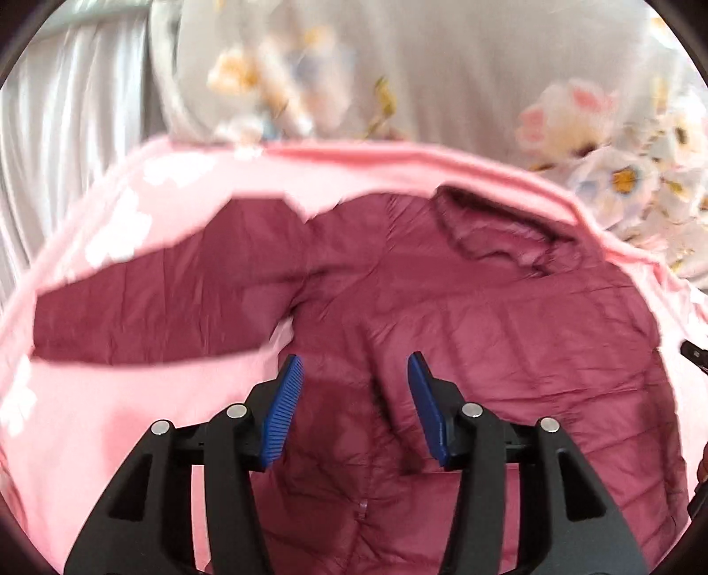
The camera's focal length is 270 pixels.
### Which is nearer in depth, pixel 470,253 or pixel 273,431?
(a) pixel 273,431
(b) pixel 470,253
(a) pixel 273,431

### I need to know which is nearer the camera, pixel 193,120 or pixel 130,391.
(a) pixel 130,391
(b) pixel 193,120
(a) pixel 130,391

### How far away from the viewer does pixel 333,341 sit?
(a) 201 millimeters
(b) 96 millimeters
(a) 201 millimeters

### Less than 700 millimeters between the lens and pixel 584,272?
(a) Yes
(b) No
(a) Yes

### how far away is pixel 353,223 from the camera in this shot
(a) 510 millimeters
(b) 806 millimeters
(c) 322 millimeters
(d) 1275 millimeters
(c) 322 millimeters

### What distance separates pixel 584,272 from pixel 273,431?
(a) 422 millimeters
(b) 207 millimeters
(a) 422 millimeters

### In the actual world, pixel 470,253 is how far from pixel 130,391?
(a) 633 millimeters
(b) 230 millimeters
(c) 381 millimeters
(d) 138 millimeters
(c) 381 millimeters

